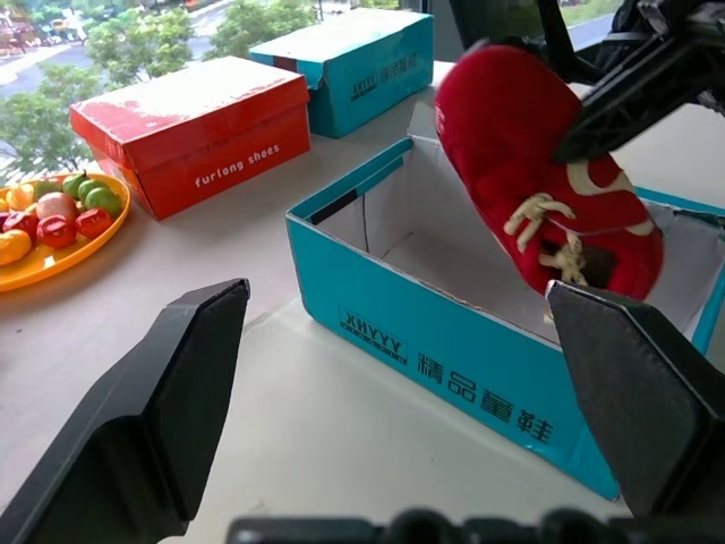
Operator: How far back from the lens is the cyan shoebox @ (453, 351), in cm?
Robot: 22.9 cm
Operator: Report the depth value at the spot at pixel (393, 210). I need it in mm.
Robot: 347 mm
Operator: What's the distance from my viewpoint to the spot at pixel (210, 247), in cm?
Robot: 42.4 cm
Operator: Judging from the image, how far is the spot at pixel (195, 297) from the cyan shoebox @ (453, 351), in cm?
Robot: 16.8 cm
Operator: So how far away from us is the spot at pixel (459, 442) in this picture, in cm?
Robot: 24.7 cm
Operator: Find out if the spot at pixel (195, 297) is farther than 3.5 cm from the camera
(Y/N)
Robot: Y
